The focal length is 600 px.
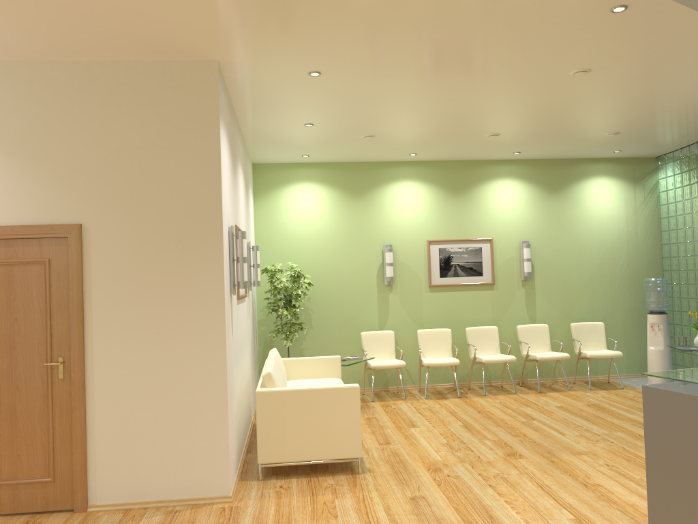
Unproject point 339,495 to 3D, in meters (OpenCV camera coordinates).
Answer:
(-0.08, 1.77, 4.59)

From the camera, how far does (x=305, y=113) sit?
6.20 metres

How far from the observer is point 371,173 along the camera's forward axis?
888 centimetres

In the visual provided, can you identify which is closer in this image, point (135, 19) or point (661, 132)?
point (135, 19)

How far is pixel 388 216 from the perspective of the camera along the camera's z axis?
8.89m

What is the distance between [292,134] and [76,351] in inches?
144

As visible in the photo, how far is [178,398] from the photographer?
4533 mm

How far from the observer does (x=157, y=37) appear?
13.7 feet

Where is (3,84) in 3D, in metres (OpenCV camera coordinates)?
(-2.56, -1.31, 4.48)

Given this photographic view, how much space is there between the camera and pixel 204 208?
15.1ft

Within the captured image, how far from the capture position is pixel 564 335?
908cm

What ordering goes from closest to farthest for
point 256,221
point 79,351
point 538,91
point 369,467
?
1. point 79,351
2. point 369,467
3. point 538,91
4. point 256,221

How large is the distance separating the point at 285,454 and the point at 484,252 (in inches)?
198

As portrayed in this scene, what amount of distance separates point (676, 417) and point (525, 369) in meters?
6.41

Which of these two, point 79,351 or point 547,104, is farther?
point 547,104

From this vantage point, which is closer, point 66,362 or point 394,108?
point 66,362

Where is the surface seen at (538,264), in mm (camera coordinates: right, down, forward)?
(2851, 36, 9079)

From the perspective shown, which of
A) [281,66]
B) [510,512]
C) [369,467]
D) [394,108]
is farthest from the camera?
[394,108]

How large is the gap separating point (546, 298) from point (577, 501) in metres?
5.08

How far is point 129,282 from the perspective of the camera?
453 centimetres

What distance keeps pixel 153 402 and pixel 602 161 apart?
7575 millimetres

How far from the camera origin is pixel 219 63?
4.70 meters

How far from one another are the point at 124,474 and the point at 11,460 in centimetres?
82
